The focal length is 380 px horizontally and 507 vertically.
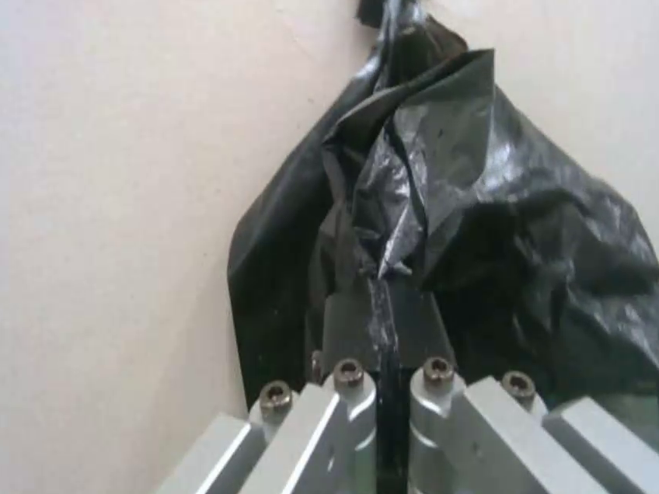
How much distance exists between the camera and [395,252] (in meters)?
0.148

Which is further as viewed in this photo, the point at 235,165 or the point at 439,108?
the point at 235,165

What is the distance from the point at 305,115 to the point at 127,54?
11.5 cm

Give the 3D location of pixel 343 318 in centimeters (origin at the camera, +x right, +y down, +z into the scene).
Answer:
(0.5, 1.9, 13.0)

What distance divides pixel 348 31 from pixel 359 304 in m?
0.192

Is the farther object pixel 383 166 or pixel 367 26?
pixel 367 26

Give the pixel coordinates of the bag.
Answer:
(469, 231)

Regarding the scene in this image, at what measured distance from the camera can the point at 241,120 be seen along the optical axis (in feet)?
0.870

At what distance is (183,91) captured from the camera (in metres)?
0.252

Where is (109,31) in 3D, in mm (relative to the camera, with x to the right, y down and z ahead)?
(-133, -98, 234)

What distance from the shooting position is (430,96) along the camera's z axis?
154 mm

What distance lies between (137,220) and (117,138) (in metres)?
0.040

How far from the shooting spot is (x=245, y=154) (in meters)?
0.269

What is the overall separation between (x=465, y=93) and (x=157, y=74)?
19.2cm

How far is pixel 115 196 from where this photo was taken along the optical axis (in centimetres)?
24.9

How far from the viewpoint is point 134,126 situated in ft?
0.808

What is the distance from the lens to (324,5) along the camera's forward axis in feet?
0.882

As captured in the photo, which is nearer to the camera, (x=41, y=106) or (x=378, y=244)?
(x=378, y=244)
